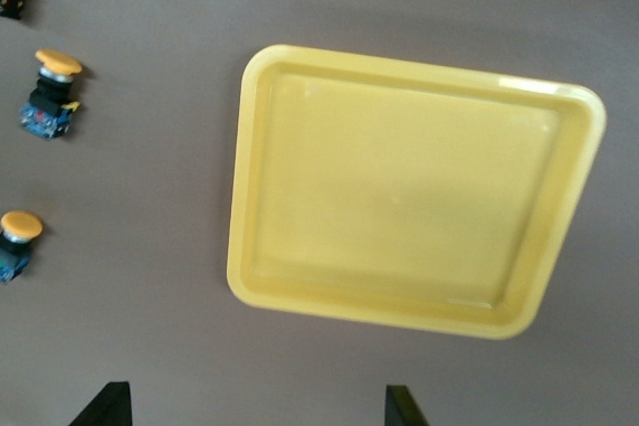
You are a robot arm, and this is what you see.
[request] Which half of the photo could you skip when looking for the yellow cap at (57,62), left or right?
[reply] right
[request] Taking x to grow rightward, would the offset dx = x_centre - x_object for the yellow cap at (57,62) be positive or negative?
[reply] positive
